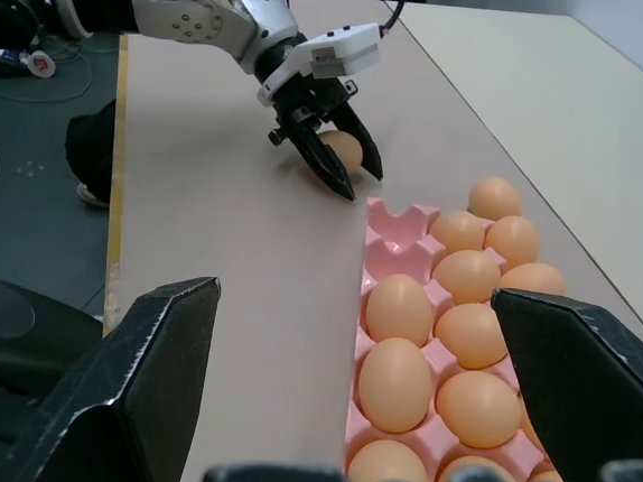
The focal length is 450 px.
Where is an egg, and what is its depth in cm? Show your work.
Position in the image: (480, 408)
Opposite edges: (454, 434), (504, 383)
Span in pixels = √((504 - 454)² + (434 - 383)²) = 71 px
Real span ≈ 3.7 cm
Depth = focal length · real span / span in pixels = 450 · 3.7 / 71 = 23.5 cm
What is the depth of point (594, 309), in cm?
7.3
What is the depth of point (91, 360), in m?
0.062
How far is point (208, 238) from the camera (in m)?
0.326
